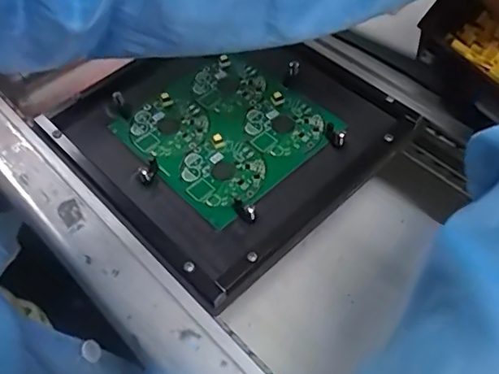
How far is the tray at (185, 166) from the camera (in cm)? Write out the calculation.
Opposite edges: (138, 239), (336, 63)
True span ≈ 22.1 cm
Span in pixels = √((336 - 138)² + (239 - 63)²) = 265 px
Focal length ≈ 510 px
Distance = focal length × true span / span in pixels = 510 × 22.1 / 265 = 42.5 cm
